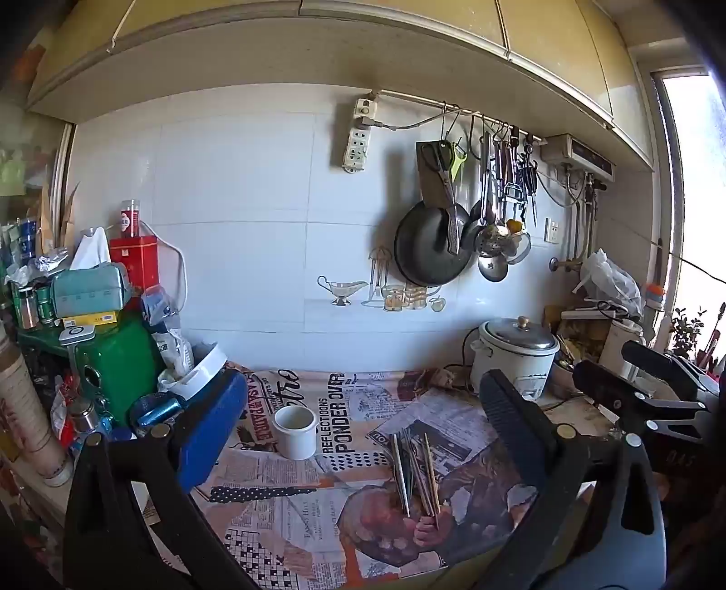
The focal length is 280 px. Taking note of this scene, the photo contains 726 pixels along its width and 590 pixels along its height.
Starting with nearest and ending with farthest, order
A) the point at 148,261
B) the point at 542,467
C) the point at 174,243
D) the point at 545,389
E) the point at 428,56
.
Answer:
1. the point at 542,467
2. the point at 428,56
3. the point at 148,261
4. the point at 174,243
5. the point at 545,389

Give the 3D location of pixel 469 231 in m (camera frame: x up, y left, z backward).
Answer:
(0.160, -0.277, -0.681)

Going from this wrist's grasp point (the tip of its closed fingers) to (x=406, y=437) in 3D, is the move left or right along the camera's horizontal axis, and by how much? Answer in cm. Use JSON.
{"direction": "right", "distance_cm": 9.9}

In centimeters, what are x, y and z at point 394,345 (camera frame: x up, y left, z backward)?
(-15.6, -8.9, -81.0)

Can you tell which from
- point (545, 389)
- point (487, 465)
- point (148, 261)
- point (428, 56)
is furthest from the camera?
point (545, 389)

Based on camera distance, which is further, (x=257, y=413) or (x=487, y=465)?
(x=257, y=413)

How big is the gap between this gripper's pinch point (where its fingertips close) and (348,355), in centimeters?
67.5

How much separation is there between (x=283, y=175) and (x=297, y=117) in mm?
163

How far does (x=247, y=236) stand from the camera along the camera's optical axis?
65.6 centimetres

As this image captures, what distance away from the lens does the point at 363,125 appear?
1.928 ft

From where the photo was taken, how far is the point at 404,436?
23.32 inches

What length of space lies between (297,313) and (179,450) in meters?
0.679

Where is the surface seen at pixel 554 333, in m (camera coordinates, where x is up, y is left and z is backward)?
(-0.163, -0.754, -0.907)

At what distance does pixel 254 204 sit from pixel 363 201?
10.96 inches

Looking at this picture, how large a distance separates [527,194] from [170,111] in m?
1.056

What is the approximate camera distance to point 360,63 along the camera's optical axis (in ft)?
1.553

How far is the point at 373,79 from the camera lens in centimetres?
55.1

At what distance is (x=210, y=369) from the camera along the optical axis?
55.1 cm

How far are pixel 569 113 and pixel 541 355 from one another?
658mm

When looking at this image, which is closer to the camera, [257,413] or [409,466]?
[409,466]

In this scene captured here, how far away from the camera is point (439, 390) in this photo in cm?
80.3

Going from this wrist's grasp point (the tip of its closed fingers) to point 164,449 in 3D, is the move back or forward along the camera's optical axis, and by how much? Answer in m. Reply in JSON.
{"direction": "back", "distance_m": 0.070}

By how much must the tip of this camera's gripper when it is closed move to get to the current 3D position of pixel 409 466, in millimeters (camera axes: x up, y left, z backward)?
(-330, -97, -368)

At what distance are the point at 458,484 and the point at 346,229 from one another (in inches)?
25.73

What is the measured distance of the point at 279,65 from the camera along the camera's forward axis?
0.465 m

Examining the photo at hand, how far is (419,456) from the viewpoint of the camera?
20.99 inches

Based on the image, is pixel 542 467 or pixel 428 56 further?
pixel 428 56
